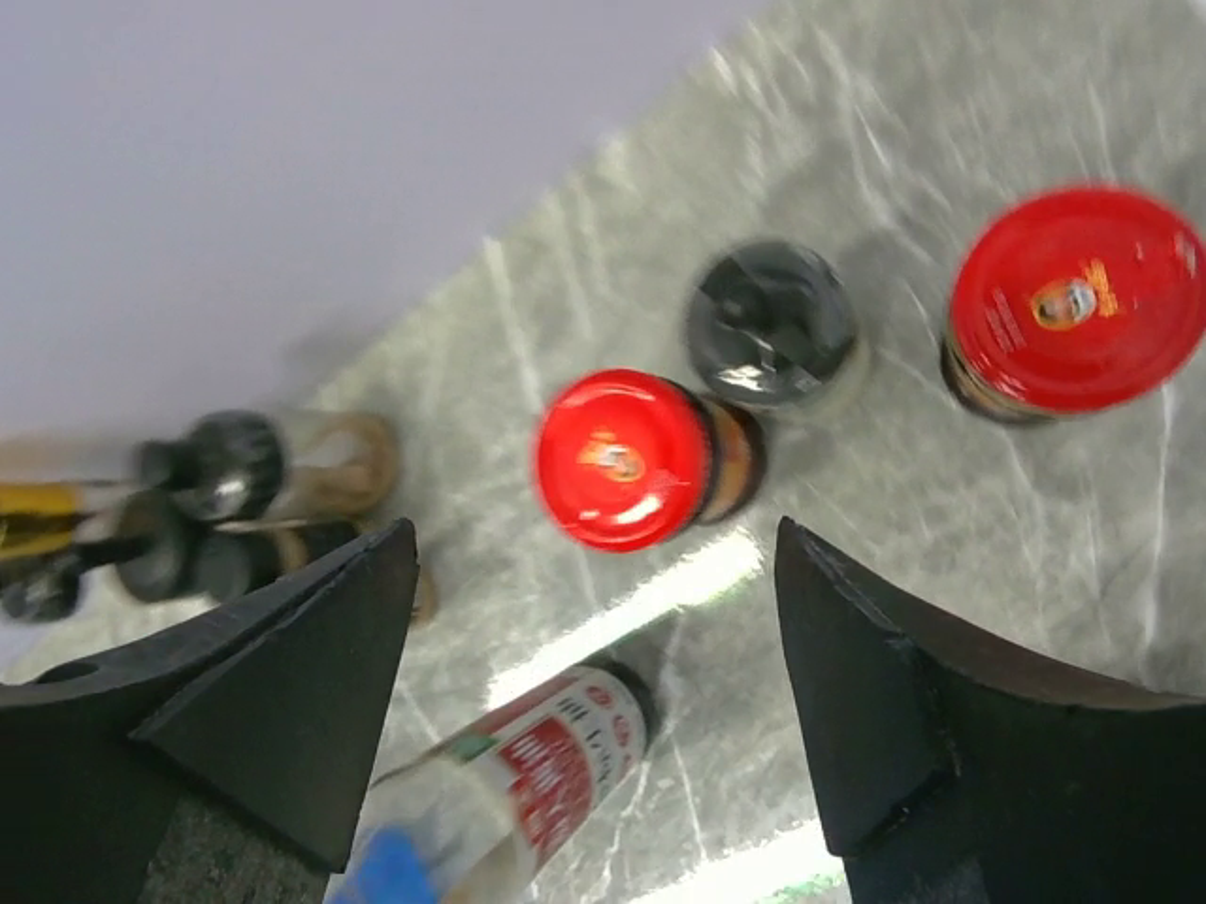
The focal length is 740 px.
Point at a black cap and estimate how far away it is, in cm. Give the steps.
Pixel: (236, 564)
Opposite edges: (196, 567), (281, 567)
Size in pixels = 281 − 196 = 85 px
Actual size ≈ 4.2 cm
Distance from the camera = focal length × actual size ÷ size in pixels = 740 × 4.2 ÷ 85 = 36.6 cm
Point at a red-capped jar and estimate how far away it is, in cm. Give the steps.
Pixel: (643, 460)
Opposite edges: (612, 551), (678, 384)
Size in pixels = √((678 − 612)² + (551 − 384)²) = 180 px
Actual size ≈ 6.3 cm
Distance from the camera = focal length × actual size ÷ size in pixels = 740 × 6.3 ÷ 180 = 25.9 cm
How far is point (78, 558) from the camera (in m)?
0.364
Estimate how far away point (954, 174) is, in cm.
34.7
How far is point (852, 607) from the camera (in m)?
0.098
